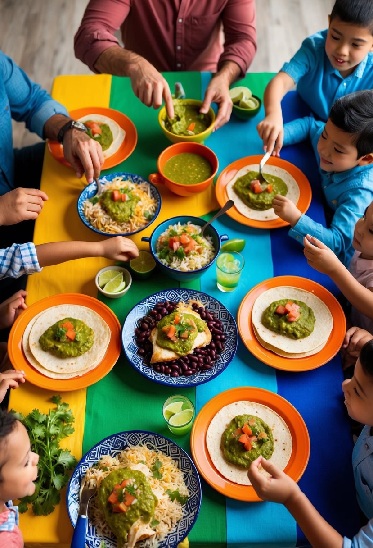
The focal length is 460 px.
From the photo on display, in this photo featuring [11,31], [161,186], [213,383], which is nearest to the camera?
[213,383]

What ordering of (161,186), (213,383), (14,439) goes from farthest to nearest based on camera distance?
(161,186) → (213,383) → (14,439)

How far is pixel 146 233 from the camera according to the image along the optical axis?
2768 mm

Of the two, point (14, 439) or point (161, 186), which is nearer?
point (14, 439)

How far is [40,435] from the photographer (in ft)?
6.70

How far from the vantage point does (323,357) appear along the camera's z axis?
7.61ft

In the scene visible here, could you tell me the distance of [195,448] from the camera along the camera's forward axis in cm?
205

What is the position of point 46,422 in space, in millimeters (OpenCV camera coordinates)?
(-635, 672, 2102)

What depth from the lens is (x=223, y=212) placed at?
268 cm

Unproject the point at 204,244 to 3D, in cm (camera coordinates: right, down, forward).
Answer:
(10, -17, 259)

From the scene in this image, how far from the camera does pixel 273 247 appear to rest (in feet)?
8.95

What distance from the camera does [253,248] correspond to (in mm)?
2717

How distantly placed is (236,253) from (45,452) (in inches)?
54.8

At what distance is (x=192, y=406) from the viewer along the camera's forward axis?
6.93 ft

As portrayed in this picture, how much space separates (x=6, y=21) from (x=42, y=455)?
20.6 feet

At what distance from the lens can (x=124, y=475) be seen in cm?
191

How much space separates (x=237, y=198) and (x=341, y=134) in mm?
685

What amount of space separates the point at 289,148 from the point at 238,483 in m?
2.14

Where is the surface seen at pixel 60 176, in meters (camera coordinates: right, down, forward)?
(-0.81, -0.62, 2.96)

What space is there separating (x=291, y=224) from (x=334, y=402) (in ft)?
3.29

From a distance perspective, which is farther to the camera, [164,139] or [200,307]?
[164,139]

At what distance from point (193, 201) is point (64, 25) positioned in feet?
15.8

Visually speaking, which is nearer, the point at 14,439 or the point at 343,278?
the point at 14,439
